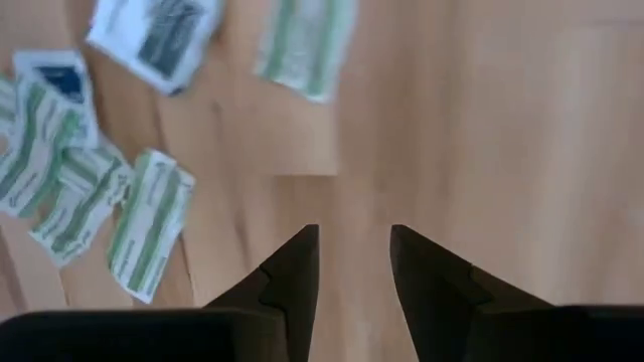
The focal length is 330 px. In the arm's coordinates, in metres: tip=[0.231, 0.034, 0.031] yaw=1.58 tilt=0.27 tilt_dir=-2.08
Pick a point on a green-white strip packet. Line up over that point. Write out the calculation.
Green-white strip packet: at (151, 221)
Spot straight below the gripper: (374, 200)
Error right in the image: about -0.120 m
Error up in the image: about -0.019 m
Image right, in the arm's axes = (cos(yaw), sin(yaw)) = (cos(1.58), sin(1.58)) = (-0.009, 1.000)
Image up, in the arm's axes = (-sin(yaw), cos(yaw)) = (-1.000, -0.009)
Move = error right * image right + error up * image up = -0.120 * (-0.009, 1.000) + (-0.019) * (-1.000, -0.009) = (0.020, -0.120) m
Goal = tip + move = (0.231, 0.034) + (0.020, -0.120) = (0.251, -0.086) m
Distance to move = sqrt(0.020^2 + (-0.120)^2) = 0.122 m
Lined up to begin with (within 0.02 m)? 0.122 >= 0.02, so no
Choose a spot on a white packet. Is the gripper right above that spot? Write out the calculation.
White packet: at (151, 33)
Spot straight below the gripper: (374, 200)
Error right in the image: about -0.103 m
Error up in the image: about 0.076 m
Image right, in the arm's axes = (cos(yaw), sin(yaw)) = (cos(1.58), sin(1.58)) = (-0.009, 1.000)
Image up, in the arm's axes = (-sin(yaw), cos(yaw)) = (-1.000, -0.009)
Move = error right * image right + error up * image up = -0.103 * (-0.009, 1.000) + 0.076 * (-1.000, -0.009) = (-0.075, -0.104) m
Goal = tip + move = (0.231, 0.034) + (-0.075, -0.104) = (0.156, -0.070) m
Distance to move = sqrt((-0.075)^2 + (-0.104)^2) = 0.128 m
Lined up (within 0.02 m)? 0.128 >= 0.02, so no
